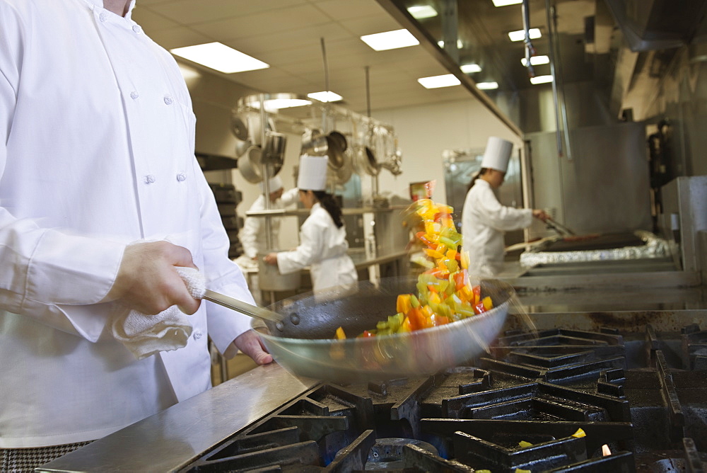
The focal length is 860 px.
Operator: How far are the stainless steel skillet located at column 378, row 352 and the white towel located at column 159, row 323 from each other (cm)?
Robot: 31.1
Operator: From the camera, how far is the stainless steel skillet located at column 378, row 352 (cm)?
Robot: 109.4
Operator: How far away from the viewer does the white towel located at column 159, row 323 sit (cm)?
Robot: 118.1
